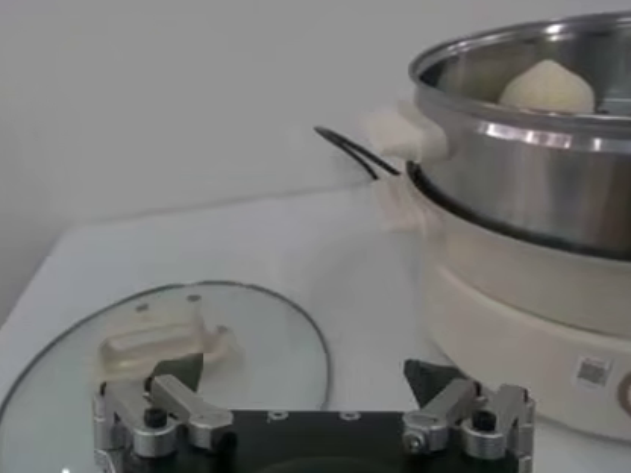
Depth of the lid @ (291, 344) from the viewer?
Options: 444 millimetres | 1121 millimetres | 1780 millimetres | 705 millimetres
444 millimetres
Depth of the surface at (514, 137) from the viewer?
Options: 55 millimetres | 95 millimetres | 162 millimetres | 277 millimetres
277 millimetres
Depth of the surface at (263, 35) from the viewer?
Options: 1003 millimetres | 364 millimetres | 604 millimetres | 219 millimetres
604 millimetres
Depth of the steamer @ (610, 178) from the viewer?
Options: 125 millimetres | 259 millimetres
259 millimetres
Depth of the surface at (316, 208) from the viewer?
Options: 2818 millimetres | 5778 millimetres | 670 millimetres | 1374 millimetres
670 millimetres
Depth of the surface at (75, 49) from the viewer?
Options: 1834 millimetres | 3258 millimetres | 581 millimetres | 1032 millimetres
581 millimetres
